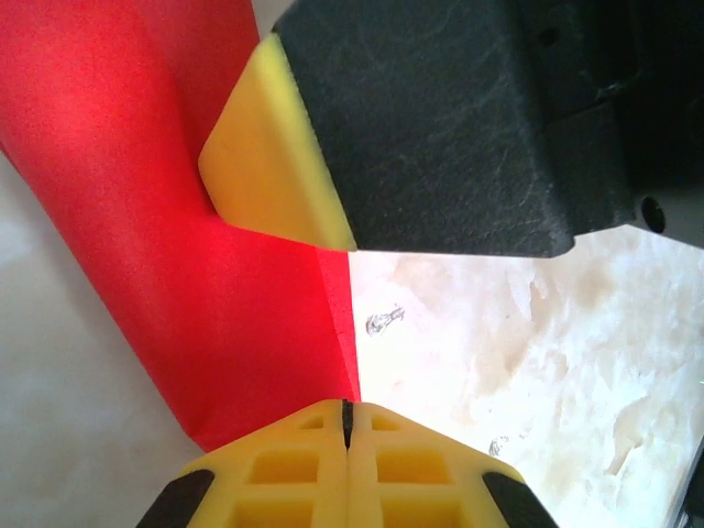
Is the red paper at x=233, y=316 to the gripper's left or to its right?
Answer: Left, as far as I can tell.
